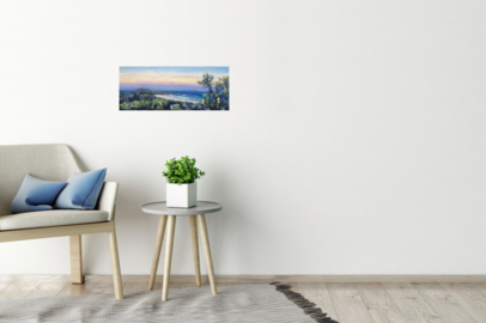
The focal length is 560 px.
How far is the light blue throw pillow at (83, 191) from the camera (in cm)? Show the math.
Endpoints: (55, 207), (105, 168)
Real size ≈ 37.2 cm
Size in pixels = √((105 - 55)² + (207 - 168)²) = 63 px
Distance from the camera = focal length · real size / size in pixels = 560 · 37.2 / 63 = 330.7 cm
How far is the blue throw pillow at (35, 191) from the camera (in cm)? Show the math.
Endpoints: (11, 212), (66, 182)
Real size ≈ 36.5 cm
Size in pixels = √((66 - 11)² + (212 - 182)²) = 63 px
Distance from the camera = focal length · real size / size in pixels = 560 · 36.5 / 63 = 324.4 cm
